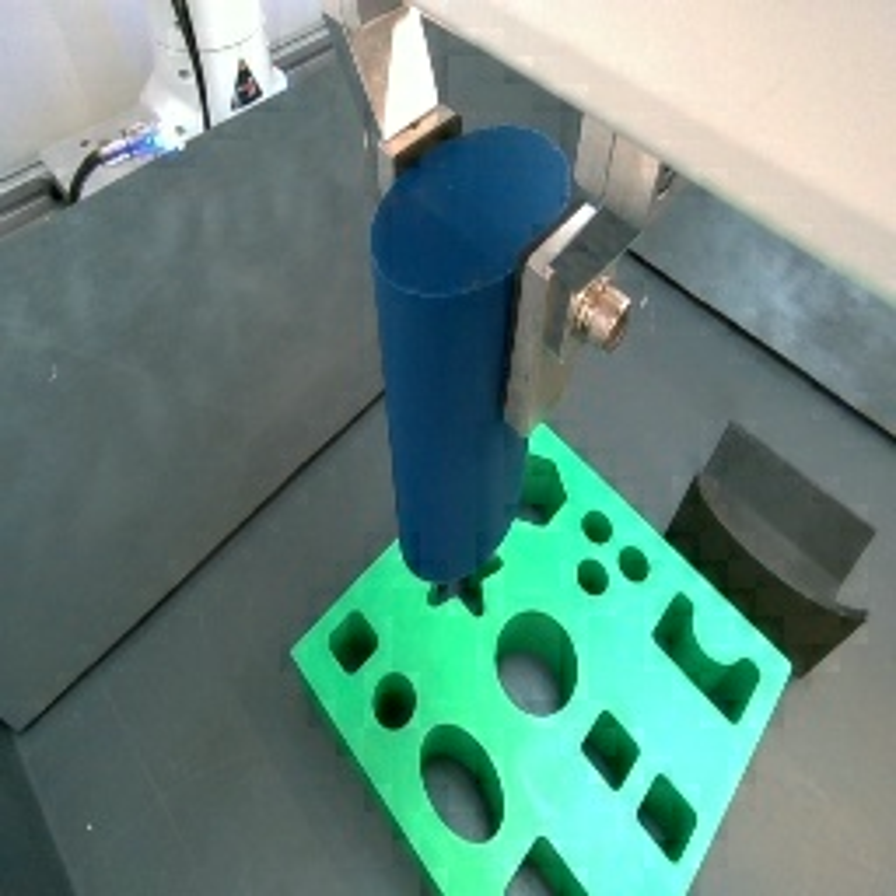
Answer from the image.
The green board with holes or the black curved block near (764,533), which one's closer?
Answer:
The green board with holes.
